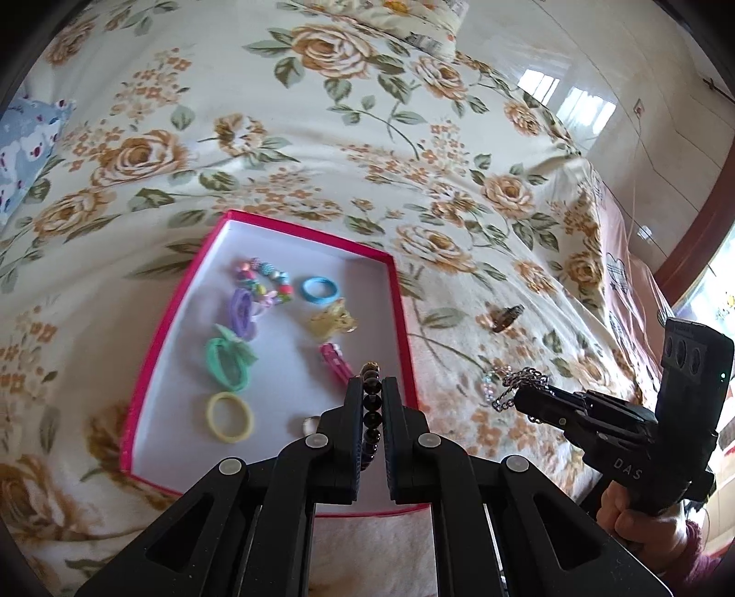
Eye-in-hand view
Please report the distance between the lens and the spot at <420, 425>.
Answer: 92 mm.
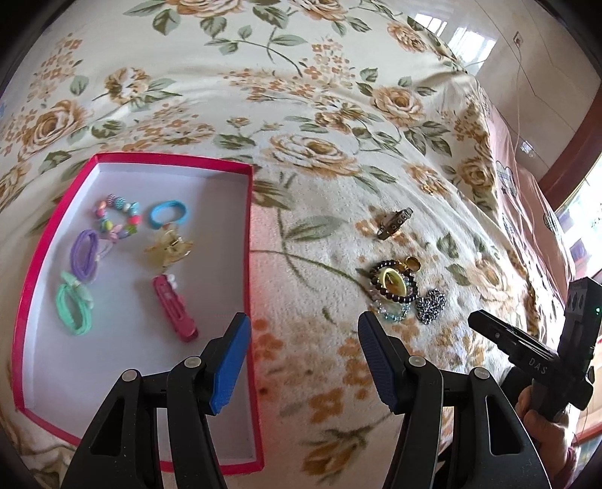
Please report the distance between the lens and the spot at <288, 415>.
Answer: 144 mm.
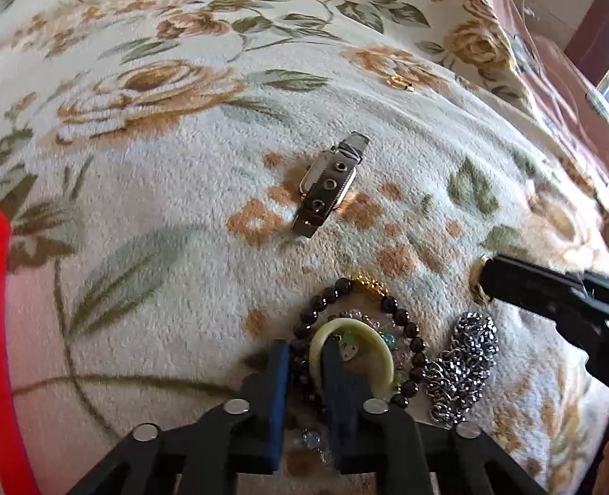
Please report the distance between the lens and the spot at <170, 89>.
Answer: 187 mm.
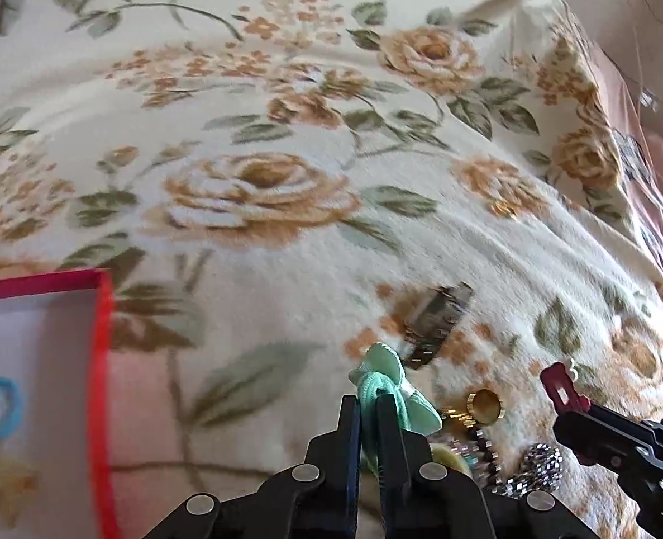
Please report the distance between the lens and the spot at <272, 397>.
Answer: 162 mm.
